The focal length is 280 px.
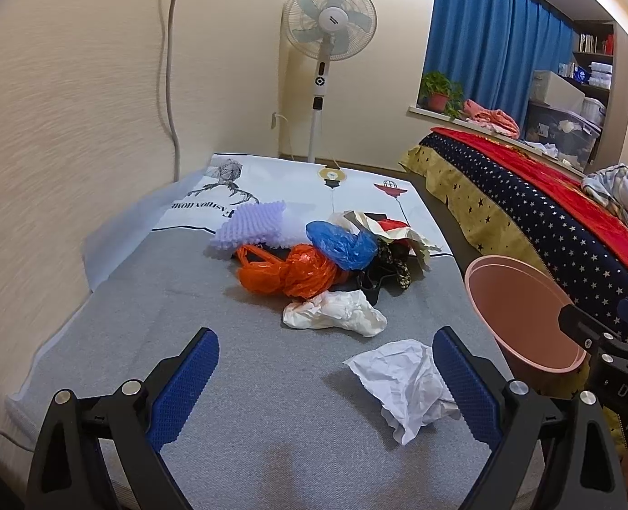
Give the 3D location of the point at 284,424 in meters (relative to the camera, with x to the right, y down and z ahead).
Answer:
(-0.023, 0.128, 0.184)

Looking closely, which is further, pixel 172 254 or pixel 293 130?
pixel 293 130

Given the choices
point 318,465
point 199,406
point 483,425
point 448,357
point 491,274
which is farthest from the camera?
point 491,274

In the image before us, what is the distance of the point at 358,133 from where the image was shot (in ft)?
5.062

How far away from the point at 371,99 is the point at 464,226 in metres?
1.072

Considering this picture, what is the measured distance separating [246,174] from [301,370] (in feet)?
1.531

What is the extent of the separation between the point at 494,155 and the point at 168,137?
0.821 metres

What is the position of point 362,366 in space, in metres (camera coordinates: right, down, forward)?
(0.037, 0.088, 0.206)

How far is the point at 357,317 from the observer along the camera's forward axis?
26.1 centimetres

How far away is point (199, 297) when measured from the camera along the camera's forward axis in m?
0.282

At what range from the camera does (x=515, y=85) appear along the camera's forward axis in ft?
5.463

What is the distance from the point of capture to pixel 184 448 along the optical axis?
0.152 m

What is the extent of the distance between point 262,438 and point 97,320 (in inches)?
8.29

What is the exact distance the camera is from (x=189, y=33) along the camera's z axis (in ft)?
1.092

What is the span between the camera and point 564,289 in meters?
0.347

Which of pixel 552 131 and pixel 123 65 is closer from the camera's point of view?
pixel 123 65

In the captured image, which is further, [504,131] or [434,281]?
[504,131]

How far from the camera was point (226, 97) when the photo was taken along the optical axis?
0.609 m

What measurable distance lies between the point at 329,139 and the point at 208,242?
1396mm

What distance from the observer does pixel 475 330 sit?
0.888 ft

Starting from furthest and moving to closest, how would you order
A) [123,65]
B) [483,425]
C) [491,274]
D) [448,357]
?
[491,274], [123,65], [448,357], [483,425]

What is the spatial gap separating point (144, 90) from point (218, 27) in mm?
290

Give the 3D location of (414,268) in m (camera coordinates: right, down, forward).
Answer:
(0.135, 0.019, 0.363)
